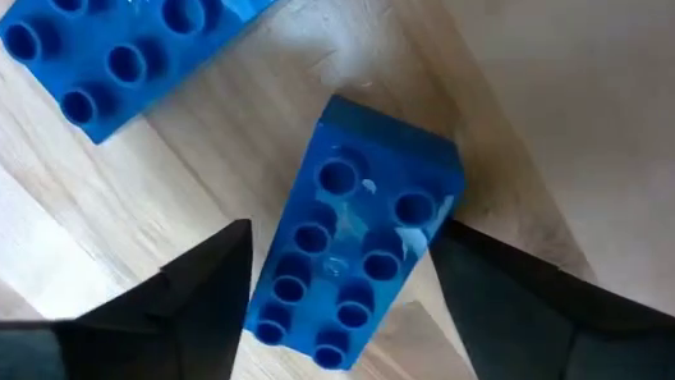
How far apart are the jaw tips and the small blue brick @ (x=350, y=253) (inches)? The straight-line distance between the gripper tips and the small blue brick @ (x=350, y=253) is 0.8 inches.
